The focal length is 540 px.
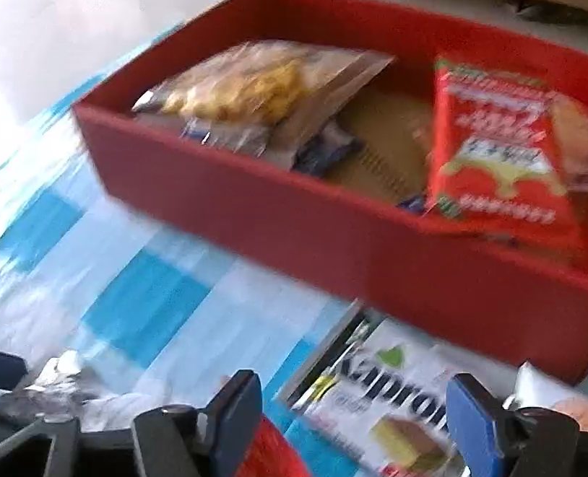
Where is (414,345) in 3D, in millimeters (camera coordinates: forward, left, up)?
(220, -51, -45)

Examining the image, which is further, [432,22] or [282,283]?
[432,22]

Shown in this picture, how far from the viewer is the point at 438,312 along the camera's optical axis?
8.52 inches

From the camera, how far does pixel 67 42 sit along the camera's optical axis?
1085 millimetres

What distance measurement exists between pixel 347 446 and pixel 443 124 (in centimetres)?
13.9

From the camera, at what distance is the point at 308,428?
0.218 metres

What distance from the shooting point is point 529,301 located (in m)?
0.182

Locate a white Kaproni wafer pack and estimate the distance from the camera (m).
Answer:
(391, 422), 0.199 m

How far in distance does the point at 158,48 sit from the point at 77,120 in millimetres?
71

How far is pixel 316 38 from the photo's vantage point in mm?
368

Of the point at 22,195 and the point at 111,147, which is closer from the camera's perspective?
the point at 111,147

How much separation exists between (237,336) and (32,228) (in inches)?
6.55

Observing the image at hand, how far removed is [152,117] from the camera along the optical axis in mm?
276

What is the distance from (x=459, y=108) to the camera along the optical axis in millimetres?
229

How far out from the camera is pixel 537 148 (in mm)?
212

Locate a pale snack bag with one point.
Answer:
(586, 422)

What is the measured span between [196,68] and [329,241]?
0.138 m

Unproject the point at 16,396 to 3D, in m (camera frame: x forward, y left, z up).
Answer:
(0.232, 0.138, -0.075)

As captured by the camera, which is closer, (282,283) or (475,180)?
(475,180)
